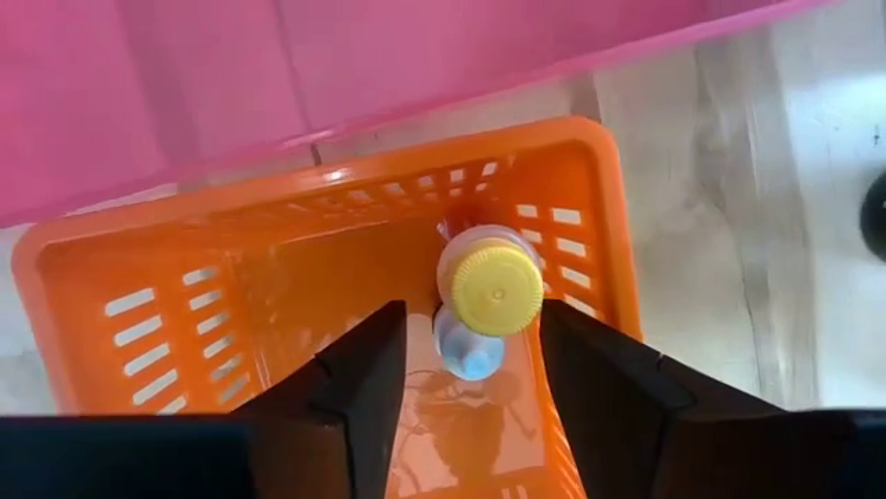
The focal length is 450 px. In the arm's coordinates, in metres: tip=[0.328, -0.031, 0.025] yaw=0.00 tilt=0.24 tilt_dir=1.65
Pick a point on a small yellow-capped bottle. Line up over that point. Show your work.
Small yellow-capped bottle: at (492, 287)
Going straight down, the gripper lands at: (483, 323)
Error right in the picture ≈ -0.002 m
Error up in the picture ≈ 0.016 m
Picture right, in the arm's axes = (cos(yaw), sin(yaw)) = (cos(0.00), sin(0.00)) = (1.000, 0.000)
Picture up, in the arm's axes = (-sin(yaw), cos(yaw)) = (0.000, 1.000)
Move = error right · picture right + error up · picture up = -0.002 · (1.000, 0.000) + 0.016 · (0.000, 1.000) = (-0.002, 0.016) m
Goal = tip + move = (0.328, -0.031) + (-0.002, 0.016) = (0.326, -0.015) m
Length of the move = √((-0.002)² + 0.016²) = 0.016 m
Lined up to begin with (within 0.02 m)? 0.016 < 0.02, so yes
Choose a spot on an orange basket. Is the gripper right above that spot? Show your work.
Orange basket: at (208, 307)
Going straight down, the gripper lands at: (483, 323)
Error right in the picture ≈ -0.078 m
Error up in the picture ≈ -0.002 m
Picture right, in the arm's axes = (cos(yaw), sin(yaw)) = (cos(0.00), sin(0.00)) = (1.000, 0.000)
Picture up, in the arm's axes = (-sin(yaw), cos(yaw)) = (0.000, 1.000)
Move = error right · picture right + error up · picture up = -0.078 · (1.000, 0.000) + (-0.002) · (0.000, 1.000) = (-0.078, -0.002) m
Goal = tip + move = (0.328, -0.031) + (-0.078, -0.002) = (0.250, -0.033) m
Length of the move = √((-0.078)² + (-0.002)²) = 0.078 m
Lined up (within 0.02 m)? 0.078 ≥ 0.02, so no
